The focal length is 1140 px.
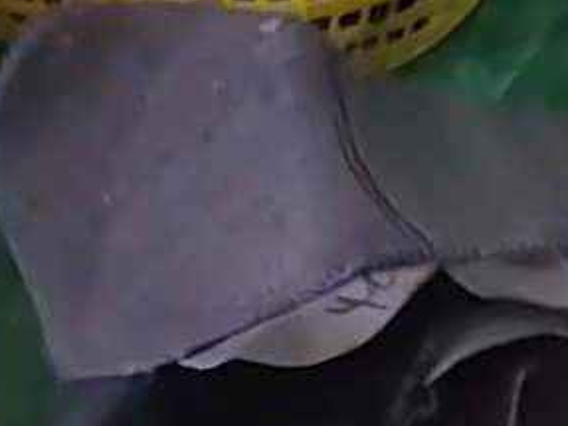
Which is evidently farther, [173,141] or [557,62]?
[557,62]

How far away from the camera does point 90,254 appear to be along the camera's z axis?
51.7 centimetres

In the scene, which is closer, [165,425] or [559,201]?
[165,425]

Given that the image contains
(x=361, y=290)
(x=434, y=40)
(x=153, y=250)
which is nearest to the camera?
(x=361, y=290)

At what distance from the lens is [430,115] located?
1.787 ft

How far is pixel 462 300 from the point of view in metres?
0.471

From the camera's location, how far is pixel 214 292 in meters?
0.505

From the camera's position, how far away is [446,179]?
1.694ft

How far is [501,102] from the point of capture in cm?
81.2

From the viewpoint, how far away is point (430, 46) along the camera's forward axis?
0.808 metres

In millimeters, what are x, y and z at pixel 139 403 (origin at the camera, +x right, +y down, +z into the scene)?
(-54, 71, 424)

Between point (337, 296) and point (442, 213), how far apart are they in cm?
7.0

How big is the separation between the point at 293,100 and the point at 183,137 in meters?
0.054

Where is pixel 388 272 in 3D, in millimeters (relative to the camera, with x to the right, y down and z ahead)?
(43, 24, 468)

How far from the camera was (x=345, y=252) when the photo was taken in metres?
0.494

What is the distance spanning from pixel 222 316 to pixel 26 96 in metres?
0.138

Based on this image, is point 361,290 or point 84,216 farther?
point 84,216

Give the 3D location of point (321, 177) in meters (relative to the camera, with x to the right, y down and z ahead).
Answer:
(0.017, -0.016, 0.507)

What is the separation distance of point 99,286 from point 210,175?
0.071 m

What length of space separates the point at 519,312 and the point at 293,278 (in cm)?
9.7

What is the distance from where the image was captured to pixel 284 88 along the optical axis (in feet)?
1.699

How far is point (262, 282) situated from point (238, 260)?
0.016 metres

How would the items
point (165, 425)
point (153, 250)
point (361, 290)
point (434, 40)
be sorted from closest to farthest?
1. point (165, 425)
2. point (361, 290)
3. point (153, 250)
4. point (434, 40)
